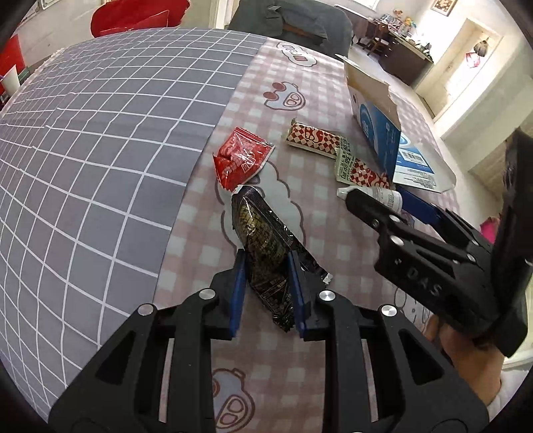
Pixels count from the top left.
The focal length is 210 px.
Give your best guess for how wide the red packet is. Answer in millimetres.
35 mm
Is the red packet nearer to the camera than the pink checked tablecloth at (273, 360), or the other way round?
The pink checked tablecloth
What's the spatial distance between the grey grid-patterned cloth at (100, 150) and the red packet at (242, 160) in millimetres?
136 mm
